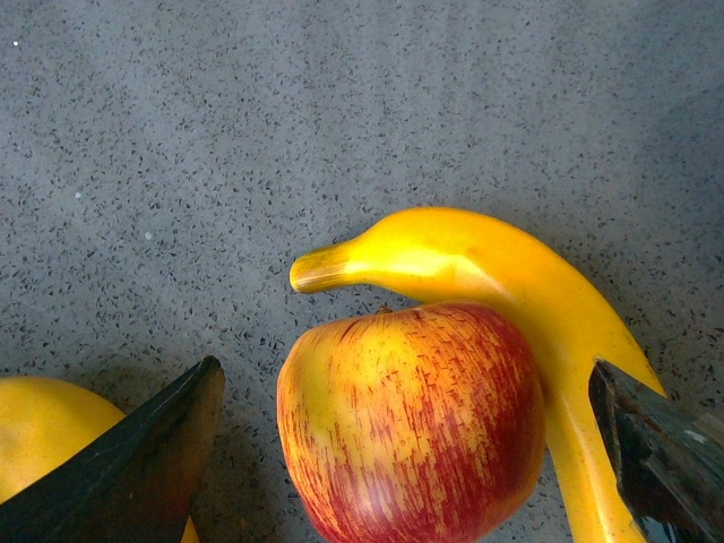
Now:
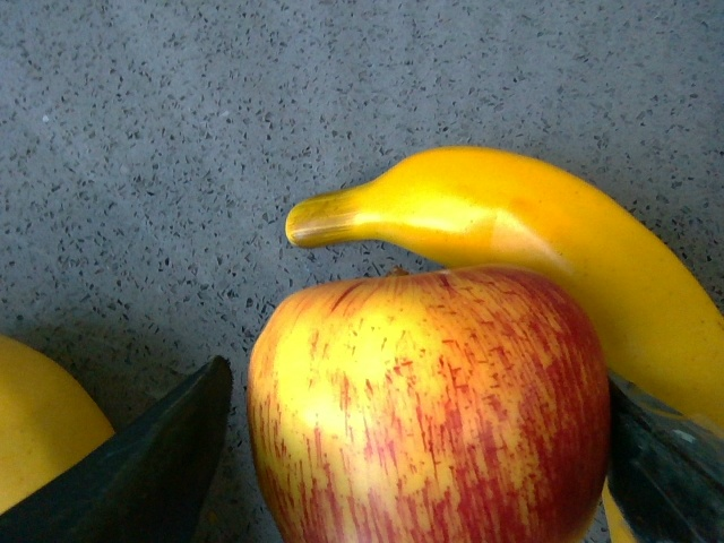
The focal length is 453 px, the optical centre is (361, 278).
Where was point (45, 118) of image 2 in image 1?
[78, 194]
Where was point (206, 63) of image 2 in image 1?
[213, 142]
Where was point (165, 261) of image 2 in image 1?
[189, 311]
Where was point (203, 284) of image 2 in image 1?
[222, 328]
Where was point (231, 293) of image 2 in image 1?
[247, 334]
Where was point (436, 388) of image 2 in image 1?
[414, 387]
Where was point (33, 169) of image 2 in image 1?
[70, 238]
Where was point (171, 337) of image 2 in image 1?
hidden
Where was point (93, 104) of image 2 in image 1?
[118, 181]
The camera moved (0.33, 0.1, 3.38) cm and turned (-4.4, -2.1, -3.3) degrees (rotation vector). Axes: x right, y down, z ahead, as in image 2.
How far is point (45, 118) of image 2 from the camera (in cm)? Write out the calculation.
Same point in image 1: (78, 194)
Lens distortion: small
With the camera's turn undone = (78, 194) rotated by (4.4, 2.1, 3.3) degrees = (102, 144)
Shift in x = 102 − 45 = 57 px
Pixels from centre = 102 − 361 = -259 px
Depth = (focal length × move right − pixels from centre × move ahead) / shift = (453 × 0.33 − (-259) × 3.38) / 57 = (149.49 − (-875.42)) / 57 = 1024.91 / 57 = 18.0 cm
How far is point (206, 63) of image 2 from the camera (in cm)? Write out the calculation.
Same point in image 1: (213, 142)
Lens distortion: small
With the camera's turn undone = (213, 142) rotated by (4.4, 2.1, 3.3) degrees = (237, 97)
Shift in y = 97 − 63 = 34 px
Pixels from centre = 97 − 278 = -181 px
Depth = (focal length × move down − pixels from centre × move ahead) / shift = (453 × 0.1 − (-181) × 3.38) / 34 = (45.3 − (-611.78)) / 34 = 657.08 / 34 = 19.3 cm
